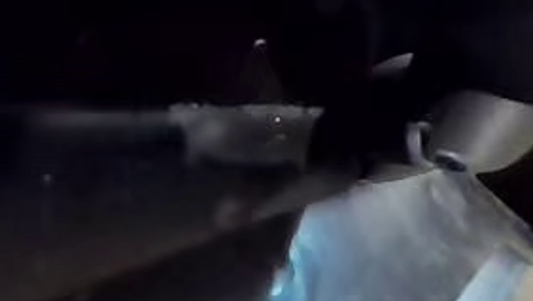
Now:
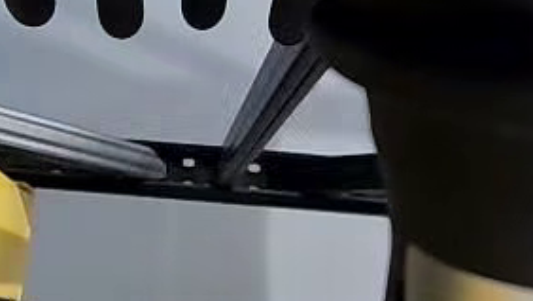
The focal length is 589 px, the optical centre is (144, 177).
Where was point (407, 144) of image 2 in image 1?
on the gripper
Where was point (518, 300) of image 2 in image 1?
moved
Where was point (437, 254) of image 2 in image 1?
on the gripper
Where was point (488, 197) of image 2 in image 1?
on the gripper
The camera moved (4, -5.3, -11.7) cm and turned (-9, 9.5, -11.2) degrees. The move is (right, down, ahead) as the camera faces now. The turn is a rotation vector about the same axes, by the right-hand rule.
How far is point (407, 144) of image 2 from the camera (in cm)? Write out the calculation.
Match in image 1: it moves with the camera, so can't triangulate
Depth by eye ~ 6.0 cm
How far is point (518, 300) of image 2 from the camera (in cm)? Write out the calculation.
Match in image 1: it moved, so can't triangulate
Depth by eye ~ 6.1 cm
